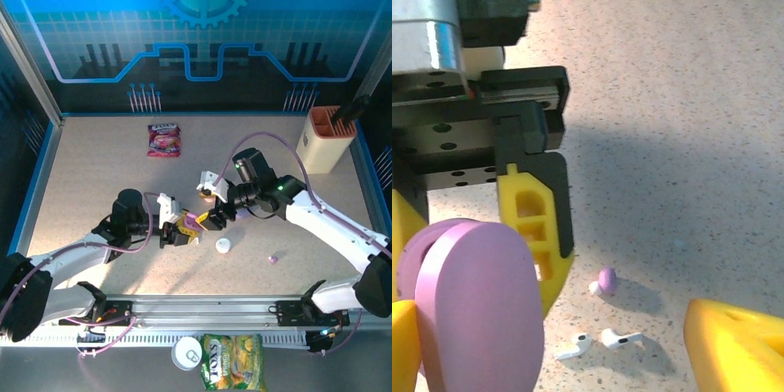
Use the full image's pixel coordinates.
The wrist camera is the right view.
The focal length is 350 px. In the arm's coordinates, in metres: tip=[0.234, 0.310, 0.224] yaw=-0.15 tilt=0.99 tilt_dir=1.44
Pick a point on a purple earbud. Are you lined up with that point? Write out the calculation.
Purple earbud: at (606, 281)
Spot straight below the gripper: (566, 366)
Gap right in the image ≈ 0.036 m
Gap up in the image ≈ 0.064 m
Image right, in the arm's axes = (cos(yaw), sin(yaw)) = (cos(-0.15), sin(-0.15)) = (0.989, -0.149)
Image up, in the arm's axes = (-sin(yaw), cos(yaw)) = (0.149, 0.989)
Move = gap right × image right + gap up × image up = 0.036 × (0.989, -0.149) + 0.064 × (0.149, 0.989) = (0.045, 0.058) m
New position = tip + move = (0.234, 0.310) + (0.045, 0.058) = (0.279, 0.368) m
Distance to move = √(0.045² + 0.058²) = 0.073 m
Lined up (within 0.02 m)? 0.073 ≥ 0.02, so no
